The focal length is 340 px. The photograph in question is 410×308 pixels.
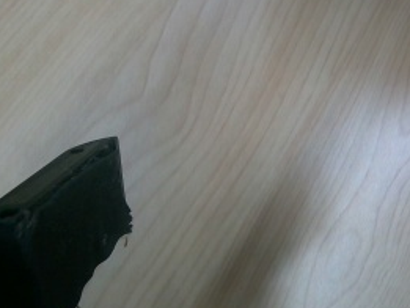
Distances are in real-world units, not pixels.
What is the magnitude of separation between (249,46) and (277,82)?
23mm

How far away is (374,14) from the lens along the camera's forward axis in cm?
16.2

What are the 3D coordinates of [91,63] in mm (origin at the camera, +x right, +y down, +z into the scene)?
(-54, -44, 172)

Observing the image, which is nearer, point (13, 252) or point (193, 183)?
point (13, 252)

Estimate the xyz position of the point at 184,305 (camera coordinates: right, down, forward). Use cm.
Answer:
(-0.8, 6.6, 15.3)

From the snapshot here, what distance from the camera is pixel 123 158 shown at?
0.538 feet

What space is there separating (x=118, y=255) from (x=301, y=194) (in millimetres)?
86

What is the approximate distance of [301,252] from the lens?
0.151m

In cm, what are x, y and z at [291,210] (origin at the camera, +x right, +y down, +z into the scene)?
(4.0, 2.6, 15.4)

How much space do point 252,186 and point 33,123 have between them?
0.347ft

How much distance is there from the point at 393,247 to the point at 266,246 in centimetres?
5.9

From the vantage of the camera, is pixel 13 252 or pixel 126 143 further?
pixel 126 143

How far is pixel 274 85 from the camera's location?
16.2 cm

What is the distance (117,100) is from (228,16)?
2.69 inches

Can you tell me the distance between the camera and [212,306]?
152 millimetres

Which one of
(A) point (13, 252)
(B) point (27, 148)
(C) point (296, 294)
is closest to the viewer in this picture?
(A) point (13, 252)

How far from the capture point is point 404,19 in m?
0.160

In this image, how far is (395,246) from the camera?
14.7cm

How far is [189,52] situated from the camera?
6.62 inches

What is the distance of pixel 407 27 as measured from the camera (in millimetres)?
160

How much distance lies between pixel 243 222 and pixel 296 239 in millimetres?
25

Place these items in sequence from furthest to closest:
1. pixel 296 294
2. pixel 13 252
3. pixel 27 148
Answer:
pixel 27 148, pixel 296 294, pixel 13 252
